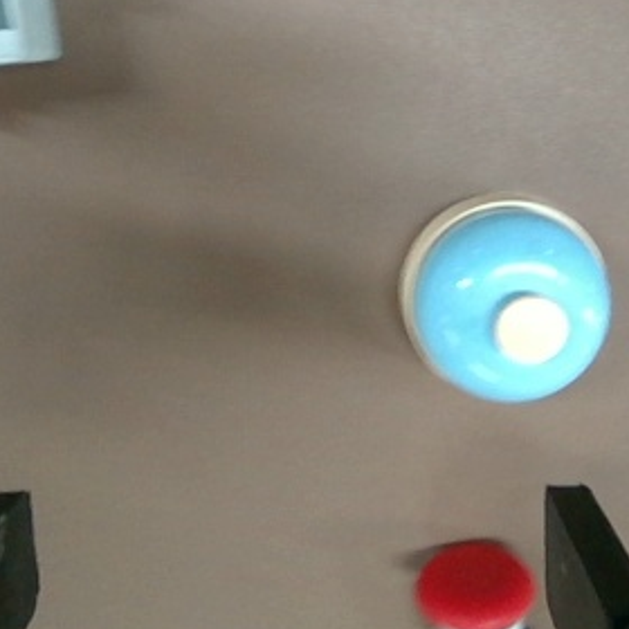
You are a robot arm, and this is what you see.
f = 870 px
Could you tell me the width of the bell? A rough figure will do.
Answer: 6 centimetres
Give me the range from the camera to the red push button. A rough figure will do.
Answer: 27 centimetres
